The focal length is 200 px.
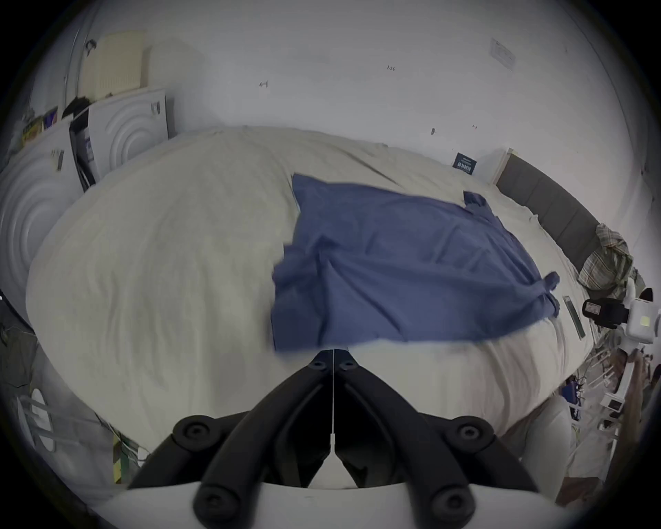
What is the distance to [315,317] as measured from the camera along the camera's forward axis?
0.596 ft

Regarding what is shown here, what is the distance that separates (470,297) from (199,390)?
0.332 meters

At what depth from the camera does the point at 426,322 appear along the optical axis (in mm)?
203

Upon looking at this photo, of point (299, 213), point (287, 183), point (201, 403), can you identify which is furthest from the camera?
point (287, 183)

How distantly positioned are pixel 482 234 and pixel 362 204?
309mm

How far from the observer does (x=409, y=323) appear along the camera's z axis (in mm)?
197

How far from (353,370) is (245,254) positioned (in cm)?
19.2

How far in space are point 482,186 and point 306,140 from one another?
3.106 feet

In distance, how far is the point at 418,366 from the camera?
172mm

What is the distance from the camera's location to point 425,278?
23.6cm

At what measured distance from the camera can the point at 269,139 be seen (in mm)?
602

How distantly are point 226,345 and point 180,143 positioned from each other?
88.9 centimetres

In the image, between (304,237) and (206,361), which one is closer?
(206,361)

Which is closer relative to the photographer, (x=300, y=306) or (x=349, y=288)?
(x=300, y=306)

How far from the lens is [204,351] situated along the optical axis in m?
0.143

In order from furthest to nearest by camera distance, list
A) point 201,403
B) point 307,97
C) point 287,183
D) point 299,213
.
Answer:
1. point 307,97
2. point 287,183
3. point 299,213
4. point 201,403

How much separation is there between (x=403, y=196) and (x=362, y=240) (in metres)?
0.203

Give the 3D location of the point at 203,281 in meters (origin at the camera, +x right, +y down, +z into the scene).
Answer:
(-0.141, 0.018, 0.188)

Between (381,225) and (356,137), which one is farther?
(356,137)

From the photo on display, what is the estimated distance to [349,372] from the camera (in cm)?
7.9

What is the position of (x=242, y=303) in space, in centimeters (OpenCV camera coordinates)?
(-8.9, 3.9, 18.2)

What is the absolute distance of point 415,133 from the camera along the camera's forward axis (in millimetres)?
901

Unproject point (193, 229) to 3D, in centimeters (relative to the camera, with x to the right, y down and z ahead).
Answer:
(-19.7, -5.1, 23.4)
